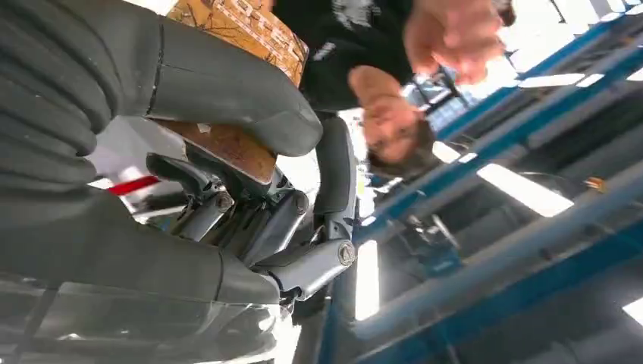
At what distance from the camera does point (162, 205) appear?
I'd say 49.2 inches.
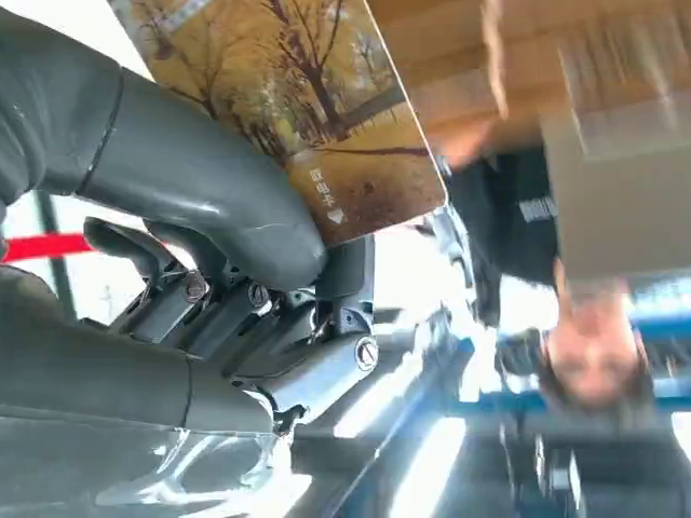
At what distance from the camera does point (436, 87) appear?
I'd say 7.8 inches.
